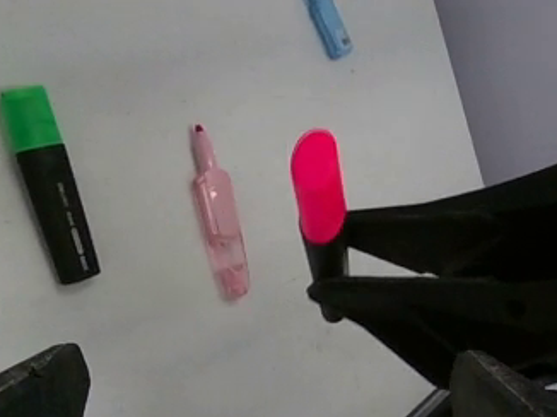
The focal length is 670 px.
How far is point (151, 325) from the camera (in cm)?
40.4
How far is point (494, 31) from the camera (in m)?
0.744
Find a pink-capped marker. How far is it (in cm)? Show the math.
Location: (212, 190)
Edge pixels: (198, 124), (237, 298)
Apparent size = √((237 − 198)² + (298 − 124)²) = 178 px
Physical size ≈ 11.8 cm
Depth = focal length × physical size ÷ apparent size = 670 × 11.8 ÷ 178 = 44.4 cm
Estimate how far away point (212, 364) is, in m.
0.436
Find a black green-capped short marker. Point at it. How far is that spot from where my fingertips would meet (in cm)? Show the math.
Where the fingertips would meet: at (265, 362), depth ≈ 14.9 cm
Black green-capped short marker: at (38, 147), depth ≈ 34.7 cm
Ahead = object depth − fingertip depth = 34.7 − 14.9 = 19.8 cm
Right of the fingertips ≈ -12.5 cm
Down from the fingertips ≈ -8.9 cm
Straight-line distance = √(ahead² + right² + down²) = √(19.8² + (-12.5)² + (-8.9)²) = 25.0 cm
